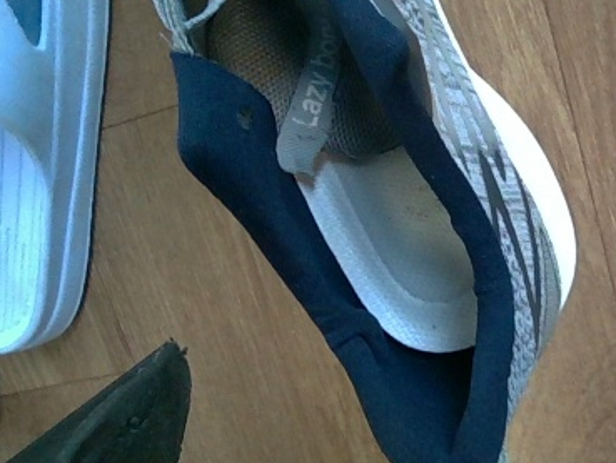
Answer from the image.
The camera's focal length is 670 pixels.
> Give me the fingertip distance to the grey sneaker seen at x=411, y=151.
approximately 6.0 centimeters
